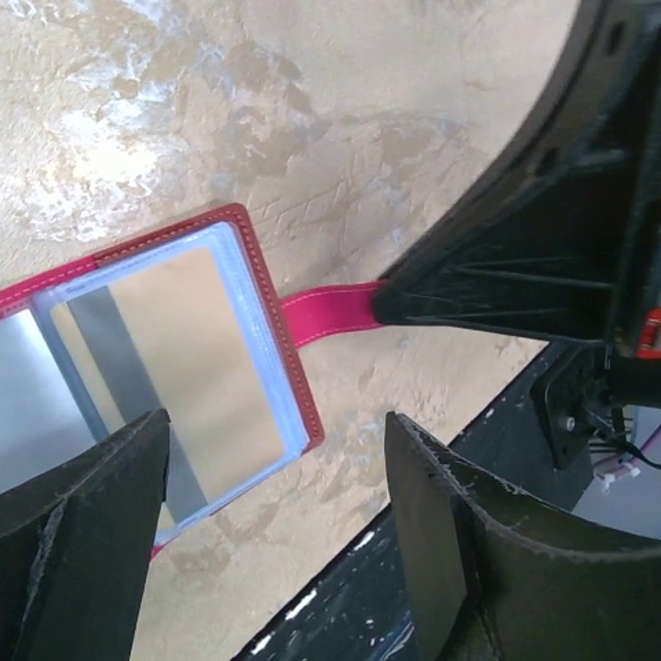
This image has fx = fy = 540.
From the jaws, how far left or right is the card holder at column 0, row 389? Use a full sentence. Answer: The left/right gap between the gripper fingers and the card holder at column 0, row 389 measures 7.4 cm left.
